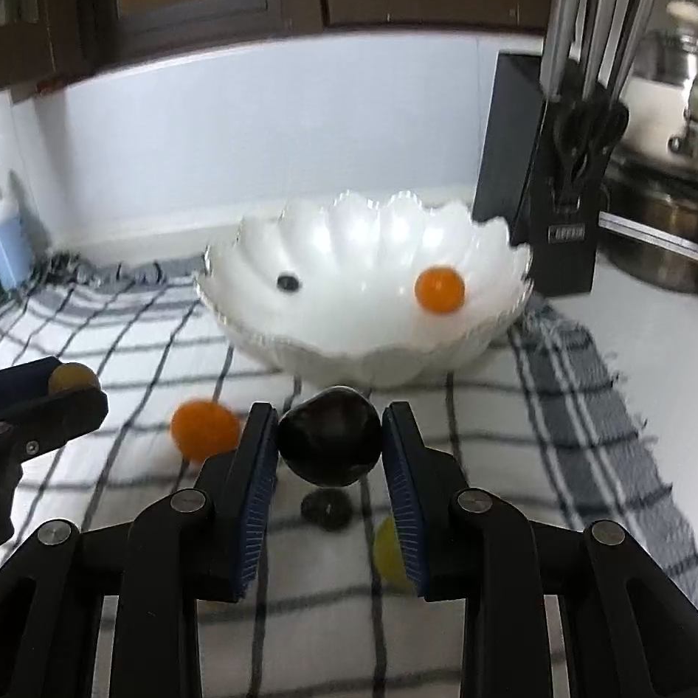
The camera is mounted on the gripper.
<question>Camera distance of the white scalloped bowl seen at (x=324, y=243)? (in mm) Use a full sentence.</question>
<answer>The white scalloped bowl seen at (x=324, y=243) lies at roughly 492 mm from the camera.</answer>
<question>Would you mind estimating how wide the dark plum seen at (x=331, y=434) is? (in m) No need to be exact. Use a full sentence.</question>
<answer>The true width of the dark plum seen at (x=331, y=434) is 0.03 m.</answer>
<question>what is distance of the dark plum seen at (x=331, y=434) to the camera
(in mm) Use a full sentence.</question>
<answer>The range from the camera to the dark plum seen at (x=331, y=434) is 114 mm.</answer>
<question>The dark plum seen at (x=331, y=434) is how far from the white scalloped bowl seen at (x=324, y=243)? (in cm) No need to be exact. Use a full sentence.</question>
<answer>The distance separating the white scalloped bowl seen at (x=324, y=243) and the dark plum seen at (x=331, y=434) is roughly 39 cm.</answer>
